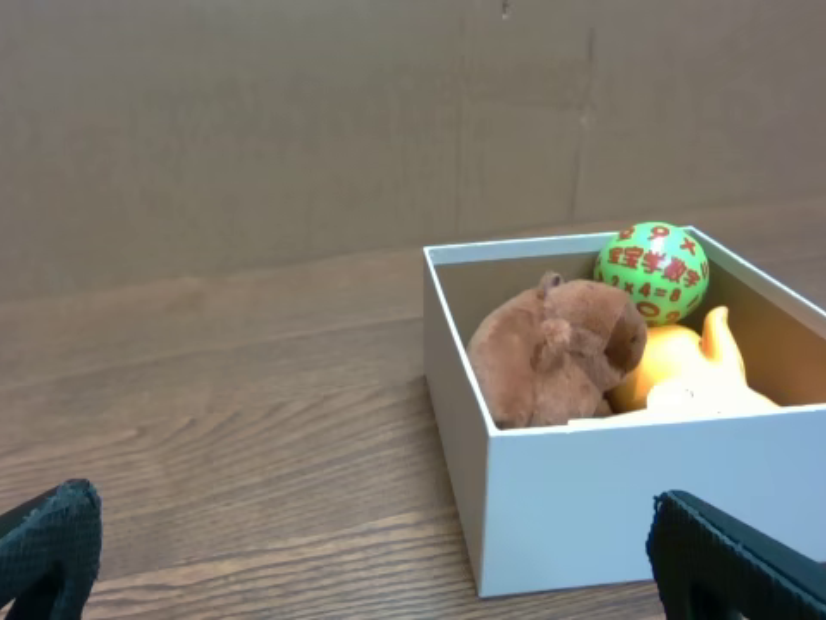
Question for the scene: gripper goes 4.5 inches ahead in its facing direction — is the green numbered ball at pixel x=651, y=260 still beyond it? True or false?
Answer: true
Camera-to-brown plush toy at pixel x=556, y=347 range, in inches?
Answer: 11.5 inches
Which way is the green numbered ball at pixel x=651, y=260, left or right of the gripper jaws?
Answer: right
What direction, left or right, puts the gripper in line with the brown plush toy at pixel x=556, y=347?
Answer: right
